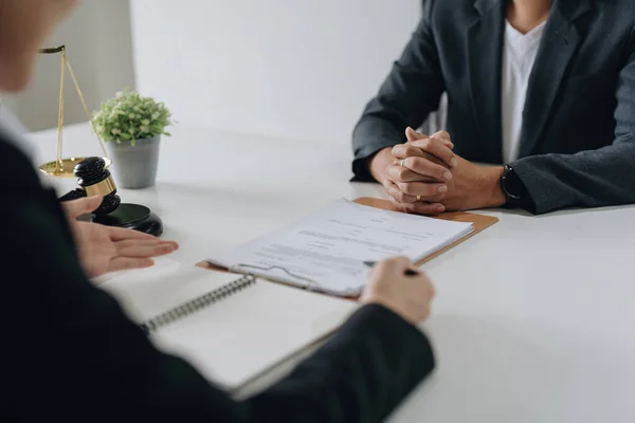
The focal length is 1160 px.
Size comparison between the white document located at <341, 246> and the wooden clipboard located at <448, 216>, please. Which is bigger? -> wooden clipboard
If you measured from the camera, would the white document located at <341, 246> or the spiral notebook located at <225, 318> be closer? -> spiral notebook
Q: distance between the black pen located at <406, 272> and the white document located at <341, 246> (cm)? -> 22.3
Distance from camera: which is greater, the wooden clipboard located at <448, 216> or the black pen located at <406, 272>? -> wooden clipboard
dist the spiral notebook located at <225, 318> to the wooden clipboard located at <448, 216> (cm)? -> 47.3
